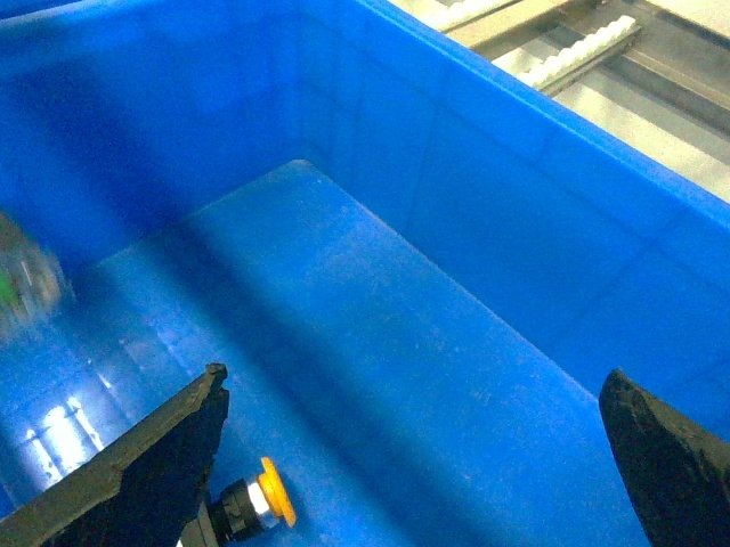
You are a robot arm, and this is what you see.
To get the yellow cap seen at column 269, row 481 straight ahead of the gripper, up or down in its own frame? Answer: Shift down.
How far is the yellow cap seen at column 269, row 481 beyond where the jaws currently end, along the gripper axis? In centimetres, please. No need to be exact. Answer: 8 cm along the approach axis.
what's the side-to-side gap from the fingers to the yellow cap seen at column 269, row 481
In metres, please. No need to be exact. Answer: Estimate: 0.06 m to the left.
